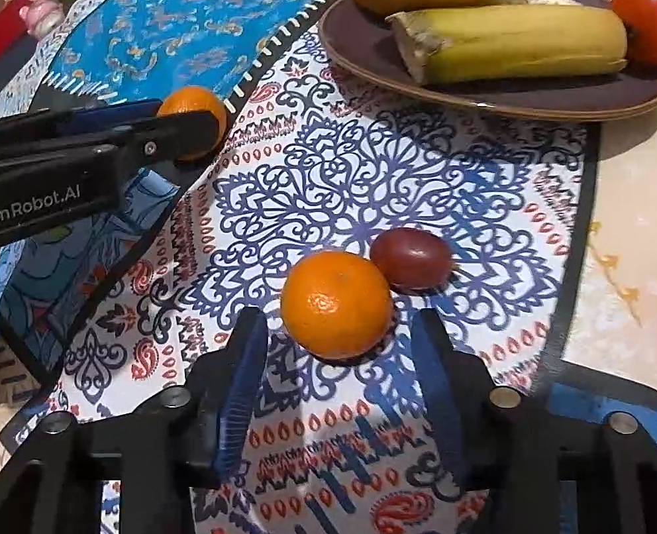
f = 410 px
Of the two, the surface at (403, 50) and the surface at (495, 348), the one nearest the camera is the surface at (495, 348).
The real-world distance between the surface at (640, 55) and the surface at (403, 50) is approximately 11.6 cm.
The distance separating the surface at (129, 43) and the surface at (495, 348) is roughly 30.5 cm.
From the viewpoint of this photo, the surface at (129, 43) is 24.7 cm away.
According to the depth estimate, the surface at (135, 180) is 19.2 cm from the camera.
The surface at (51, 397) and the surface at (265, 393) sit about 10.1 cm from each other.
